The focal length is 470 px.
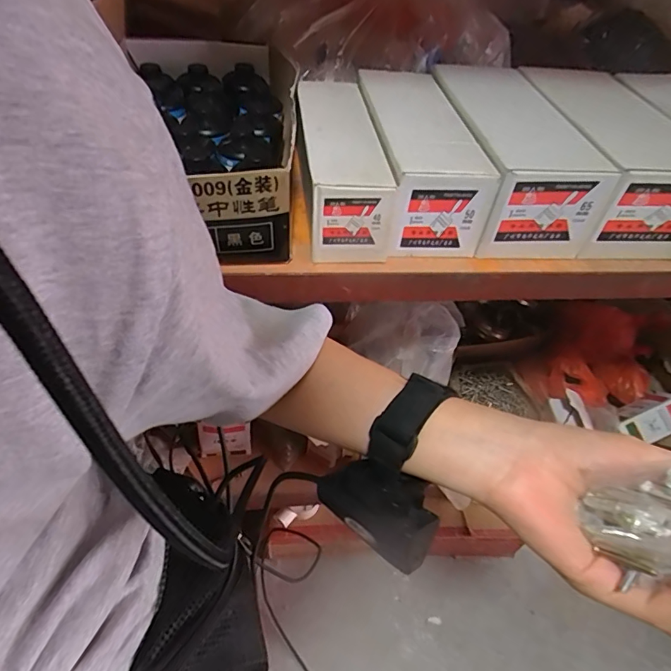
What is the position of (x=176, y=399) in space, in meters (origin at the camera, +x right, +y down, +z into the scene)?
(-0.066, 0.026, 0.193)

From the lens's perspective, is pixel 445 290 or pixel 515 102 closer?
pixel 445 290

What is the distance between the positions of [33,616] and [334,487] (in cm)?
16.5

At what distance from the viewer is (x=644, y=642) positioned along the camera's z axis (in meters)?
0.82

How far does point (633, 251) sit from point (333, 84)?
1.058ft

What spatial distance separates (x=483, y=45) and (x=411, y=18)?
83 mm

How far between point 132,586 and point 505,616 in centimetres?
80.4

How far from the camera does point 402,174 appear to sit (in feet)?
1.12

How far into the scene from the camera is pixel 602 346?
2.497ft

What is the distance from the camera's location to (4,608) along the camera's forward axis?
21.3cm

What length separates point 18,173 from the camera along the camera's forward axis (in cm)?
11.6

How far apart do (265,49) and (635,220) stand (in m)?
0.40

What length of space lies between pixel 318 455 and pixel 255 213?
439 mm

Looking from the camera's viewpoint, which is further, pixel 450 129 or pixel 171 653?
pixel 450 129

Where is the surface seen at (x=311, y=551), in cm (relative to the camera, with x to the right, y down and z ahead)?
(-4.4, 39.8, 86.1)

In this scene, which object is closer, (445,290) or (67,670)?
(67,670)

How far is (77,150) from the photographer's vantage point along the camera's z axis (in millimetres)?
123

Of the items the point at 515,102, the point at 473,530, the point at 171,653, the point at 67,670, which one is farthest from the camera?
the point at 473,530

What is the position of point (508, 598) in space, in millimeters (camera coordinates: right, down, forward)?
(323, 490, 874)

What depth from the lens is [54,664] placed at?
23.3 centimetres

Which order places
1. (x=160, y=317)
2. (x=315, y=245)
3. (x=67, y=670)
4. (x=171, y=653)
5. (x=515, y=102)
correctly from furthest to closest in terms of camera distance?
(x=515, y=102)
(x=315, y=245)
(x=171, y=653)
(x=67, y=670)
(x=160, y=317)

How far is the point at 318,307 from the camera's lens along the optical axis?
1.047ft

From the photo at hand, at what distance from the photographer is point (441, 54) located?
0.49m
